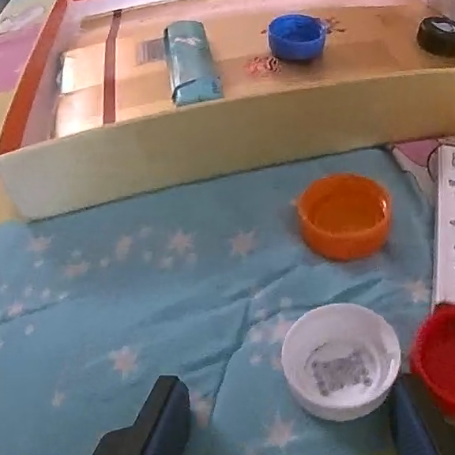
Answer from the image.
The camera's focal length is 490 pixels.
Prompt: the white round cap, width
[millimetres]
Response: 31

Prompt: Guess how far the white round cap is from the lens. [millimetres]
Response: 125

